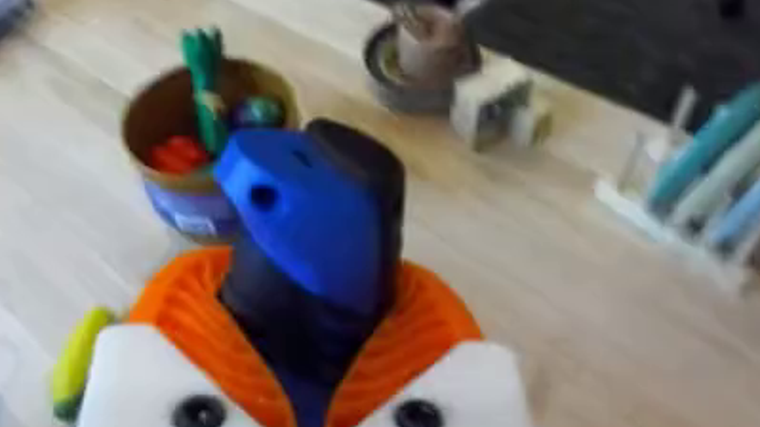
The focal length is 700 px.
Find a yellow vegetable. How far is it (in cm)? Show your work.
Pixel: (73, 366)
Endpoints: (55, 414), (100, 307)
Size in the image = sqrt((100 - 55)^2 + (414 - 307)^2) = 116 px
Actual size ≈ 8.5 cm
Distance from the camera = focal length * actual size / size in the image = 700 * 8.5 / 116 = 51.3 cm
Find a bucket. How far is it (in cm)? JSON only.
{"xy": [195, 210], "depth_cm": 53.4}
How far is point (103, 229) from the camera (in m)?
0.614
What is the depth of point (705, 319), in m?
0.500
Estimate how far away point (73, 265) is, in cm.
59.2
